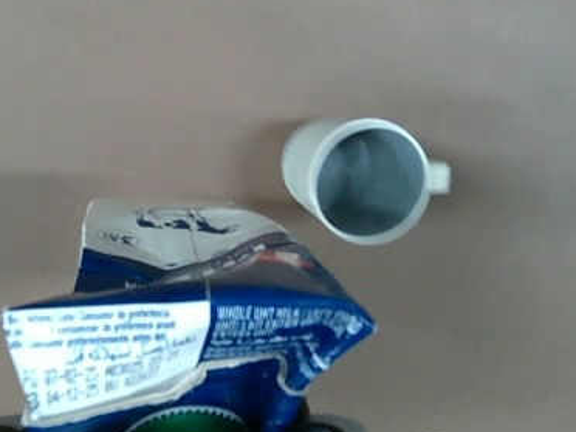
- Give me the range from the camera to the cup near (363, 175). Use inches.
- 19 inches.
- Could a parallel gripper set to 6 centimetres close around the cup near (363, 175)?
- No.
